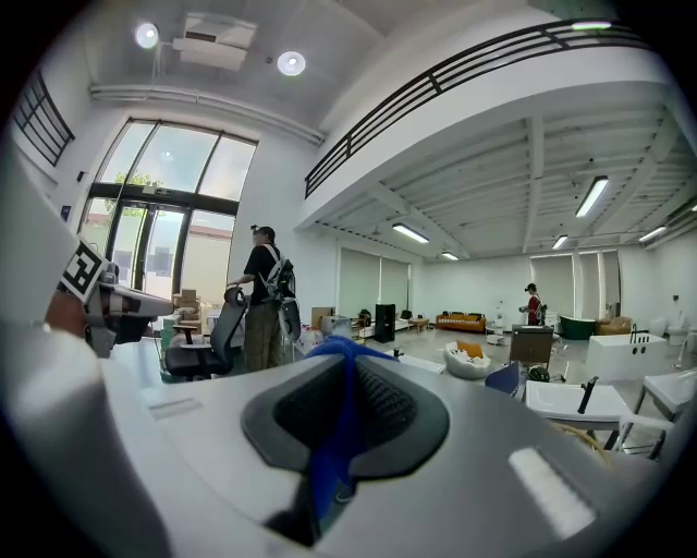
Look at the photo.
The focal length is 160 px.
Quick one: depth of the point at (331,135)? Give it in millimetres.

2988 millimetres.

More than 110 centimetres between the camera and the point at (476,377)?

Yes.

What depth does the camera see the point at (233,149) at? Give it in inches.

103.0 inches.

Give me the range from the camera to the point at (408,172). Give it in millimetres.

1799 millimetres.

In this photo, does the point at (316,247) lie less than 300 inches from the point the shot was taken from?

Yes.

